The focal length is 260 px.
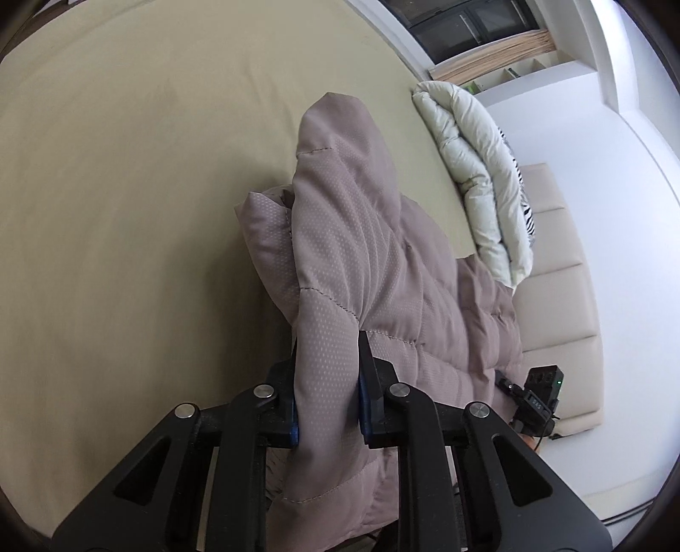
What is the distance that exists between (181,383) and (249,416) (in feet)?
0.288

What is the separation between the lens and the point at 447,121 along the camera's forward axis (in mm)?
754

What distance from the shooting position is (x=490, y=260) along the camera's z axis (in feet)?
2.456

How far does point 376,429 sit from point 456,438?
0.027m

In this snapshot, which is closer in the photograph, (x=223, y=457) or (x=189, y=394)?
(x=223, y=457)

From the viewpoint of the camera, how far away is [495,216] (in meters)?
0.732

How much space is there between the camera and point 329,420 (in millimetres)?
81

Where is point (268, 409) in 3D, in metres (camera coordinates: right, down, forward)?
(-0.022, 0.043, 0.073)

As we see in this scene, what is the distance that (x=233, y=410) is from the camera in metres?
0.066

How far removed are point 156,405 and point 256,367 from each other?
0.071 m

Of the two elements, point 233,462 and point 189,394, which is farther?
point 189,394

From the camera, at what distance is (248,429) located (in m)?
0.059

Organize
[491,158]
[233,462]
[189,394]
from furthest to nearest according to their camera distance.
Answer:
1. [491,158]
2. [189,394]
3. [233,462]

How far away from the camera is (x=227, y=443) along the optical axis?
5.3 cm

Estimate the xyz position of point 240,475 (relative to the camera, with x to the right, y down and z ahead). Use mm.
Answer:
(-22, 46, 43)

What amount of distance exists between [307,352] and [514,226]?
0.876m

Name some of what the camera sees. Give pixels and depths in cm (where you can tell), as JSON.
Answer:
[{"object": "pale rolled duvet", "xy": [475, 178], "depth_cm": 74.7}, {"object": "padded beige headboard", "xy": [560, 306]}, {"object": "mauve quilted puffer jacket", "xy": [365, 263]}, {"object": "beige bed sheet", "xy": [127, 178]}]

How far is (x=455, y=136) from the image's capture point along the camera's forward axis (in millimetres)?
758
